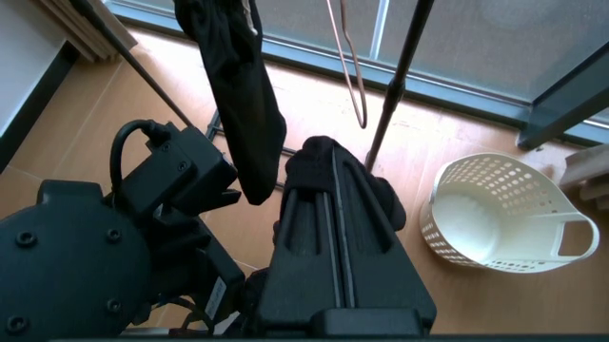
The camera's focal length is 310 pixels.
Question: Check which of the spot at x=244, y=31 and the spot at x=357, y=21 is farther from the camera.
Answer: The spot at x=357, y=21

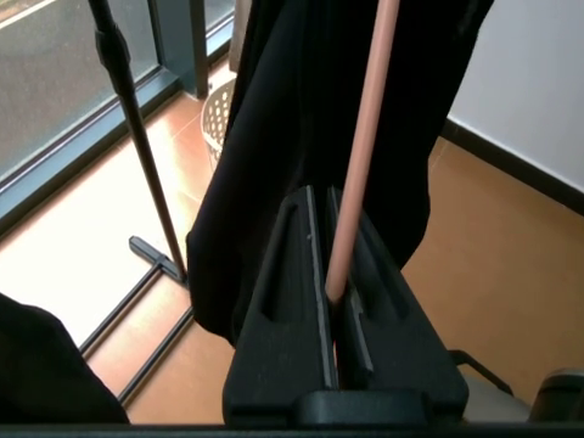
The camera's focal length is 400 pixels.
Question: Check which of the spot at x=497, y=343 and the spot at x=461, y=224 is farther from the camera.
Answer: The spot at x=461, y=224

